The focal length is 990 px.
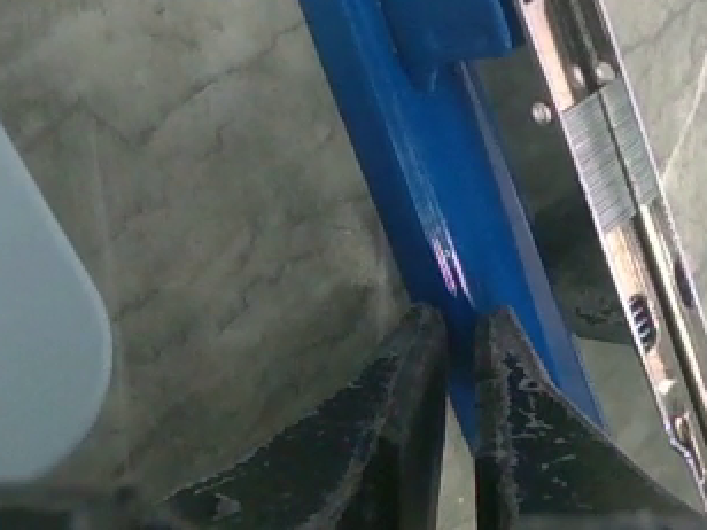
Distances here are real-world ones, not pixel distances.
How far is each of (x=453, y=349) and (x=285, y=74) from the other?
4.7 cm

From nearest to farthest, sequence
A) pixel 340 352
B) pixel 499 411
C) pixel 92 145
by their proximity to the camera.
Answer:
1. pixel 499 411
2. pixel 92 145
3. pixel 340 352

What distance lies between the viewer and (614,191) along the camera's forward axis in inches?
5.53

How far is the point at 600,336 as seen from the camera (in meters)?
0.151

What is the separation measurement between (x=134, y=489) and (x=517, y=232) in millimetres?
63

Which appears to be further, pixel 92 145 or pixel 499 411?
pixel 92 145

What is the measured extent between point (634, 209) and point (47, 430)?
0.094 m

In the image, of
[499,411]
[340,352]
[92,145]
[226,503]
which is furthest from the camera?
[340,352]

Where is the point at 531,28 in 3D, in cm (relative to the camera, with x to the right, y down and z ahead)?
(2.3, -3.1, 12.7)

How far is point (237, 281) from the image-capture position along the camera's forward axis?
0.444ft

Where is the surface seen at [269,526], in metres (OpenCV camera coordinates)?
(-0.006, 0.019, 0.074)

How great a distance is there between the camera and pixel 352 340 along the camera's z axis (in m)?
0.147

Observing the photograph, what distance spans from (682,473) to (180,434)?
0.267 feet

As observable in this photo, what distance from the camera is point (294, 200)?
0.458 ft

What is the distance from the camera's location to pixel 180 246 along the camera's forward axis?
130mm

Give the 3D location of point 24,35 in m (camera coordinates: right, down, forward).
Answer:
(-0.037, -0.026, 0.117)

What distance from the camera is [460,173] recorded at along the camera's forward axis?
14.2 cm

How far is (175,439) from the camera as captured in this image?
0.132m

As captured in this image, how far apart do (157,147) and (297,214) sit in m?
0.022

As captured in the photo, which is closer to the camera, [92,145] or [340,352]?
[92,145]

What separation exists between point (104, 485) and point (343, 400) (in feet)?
0.123

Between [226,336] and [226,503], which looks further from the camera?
[226,336]

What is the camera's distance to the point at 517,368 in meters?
0.115
